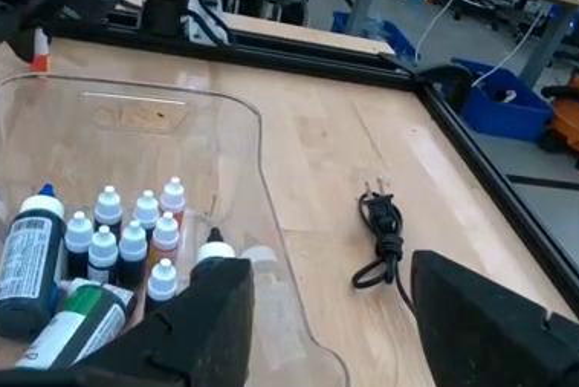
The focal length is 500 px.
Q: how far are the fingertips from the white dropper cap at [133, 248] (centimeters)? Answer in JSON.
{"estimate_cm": 23.4}
